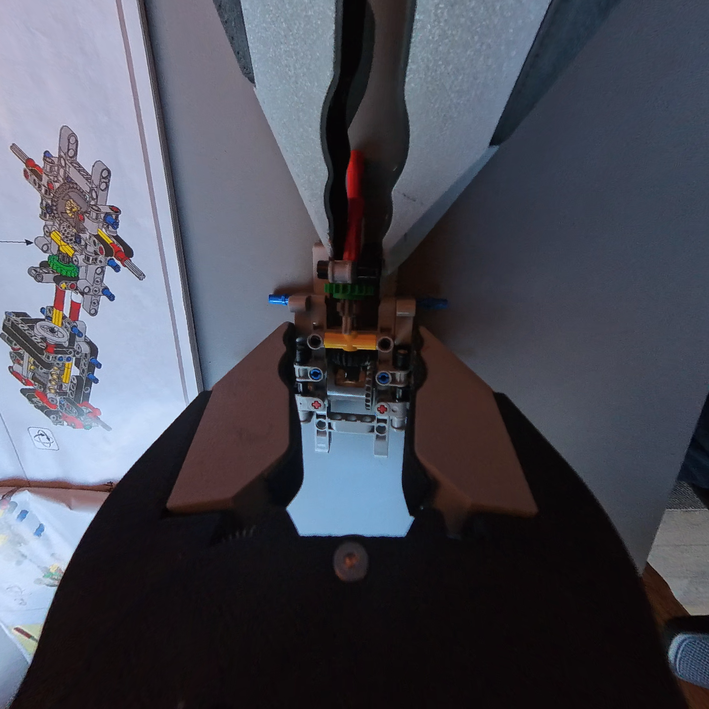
farther object (the surface at (x=569, y=566) | the surface at (x=550, y=236)) = the surface at (x=550, y=236)
distance from the surface at (x=315, y=214) to the surface at (x=345, y=26) = 4.9 cm
sensor-to-surface at (x=315, y=214) distance = 10.9 cm
the surface at (x=145, y=508) depth value = 6.1 cm
farther object (the surface at (x=483, y=175) | the surface at (x=345, y=26)) = the surface at (x=483, y=175)
3D distance between the surface at (x=569, y=566) and the surface at (x=550, y=236) = 14.0 cm
straight-line distance the surface at (x=145, y=508) to the surface at (x=483, y=175) = 16.8 cm
